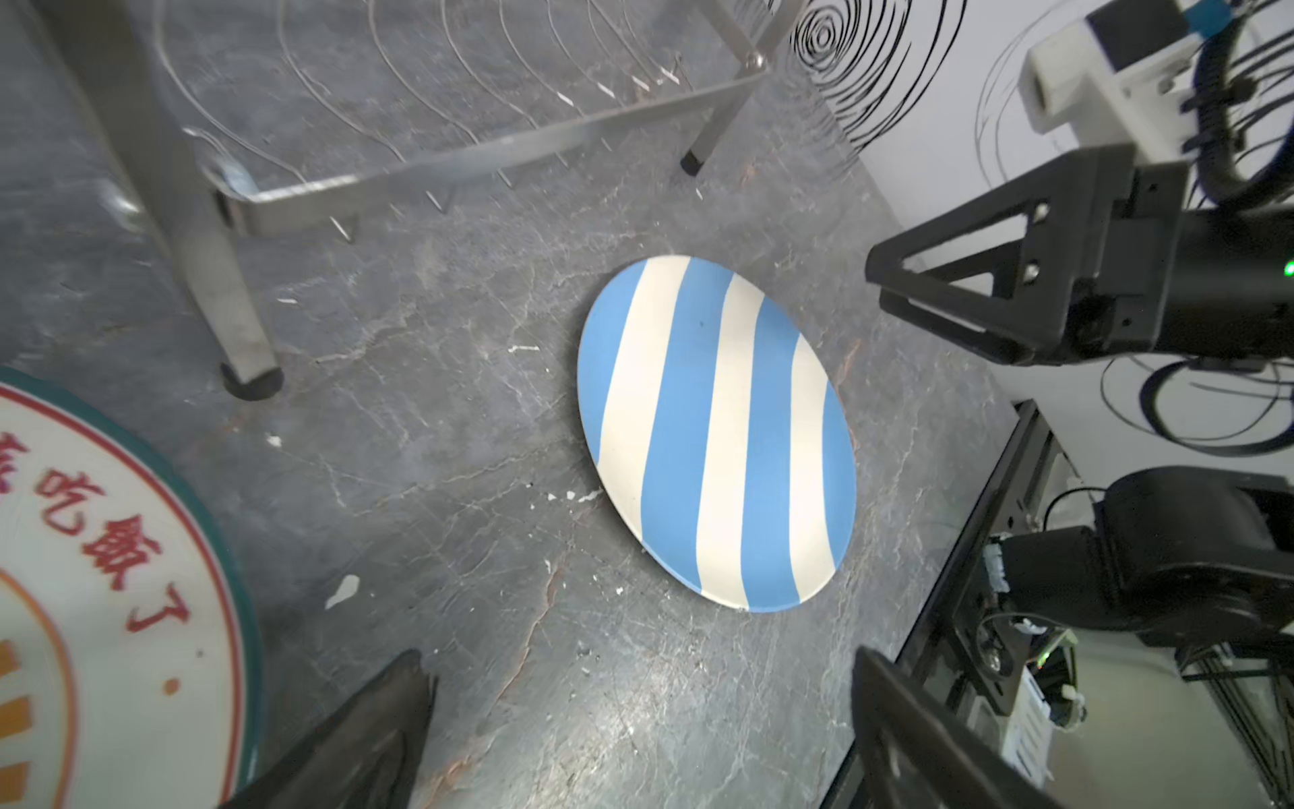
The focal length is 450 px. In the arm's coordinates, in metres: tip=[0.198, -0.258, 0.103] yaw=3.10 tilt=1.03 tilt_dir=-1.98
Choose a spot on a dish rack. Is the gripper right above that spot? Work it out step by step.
Dish rack: pixel (186, 195)
Where the gripper would land: (504, 665)
Gap right in the picture ≈ -0.099 m
Gap up in the picture ≈ 0.080 m
Picture right, in the arm's axes = (cos(yaw), sin(yaw)) = (cos(3.10), sin(3.10)) = (-0.999, 0.042)
Picture up, in the arm's axes = (-sin(yaw), cos(yaw)) = (-0.042, -0.999)
Move = gap right · picture right + gap up · picture up = -0.099 · (-0.999, 0.042) + 0.080 · (-0.042, -0.999) = (0.096, -0.084) m
Goal = tip + move = (0.198, -0.258) + (0.096, -0.084) = (0.294, -0.342) m
Length of the move = √(0.096² + (-0.084)²) = 0.128 m
Lined up (within 0.02 m)? 0.128 ≥ 0.02, so no
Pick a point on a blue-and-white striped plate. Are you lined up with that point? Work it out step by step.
Blue-and-white striped plate: pixel (716, 433)
Where the gripper would land: (504, 665)
Gap right in the picture ≈ 0.109 m
Gap up in the picture ≈ 0.111 m
Picture right, in the arm's axes = (cos(yaw), sin(yaw)) = (cos(3.10), sin(3.10)) = (-0.999, 0.042)
Picture up, in the arm's axes = (-sin(yaw), cos(yaw)) = (-0.042, -0.999)
Move = gap right · picture right + gap up · picture up = 0.109 · (-0.999, 0.042) + 0.111 · (-0.042, -0.999) = (-0.114, -0.106) m
Goal = tip + move = (0.198, -0.258) + (-0.114, -0.106) = (0.084, -0.364) m
Length of the move = √((-0.114)² + (-0.106)²) = 0.156 m
Lined up (within 0.02 m)? 0.156 ≥ 0.02, so no
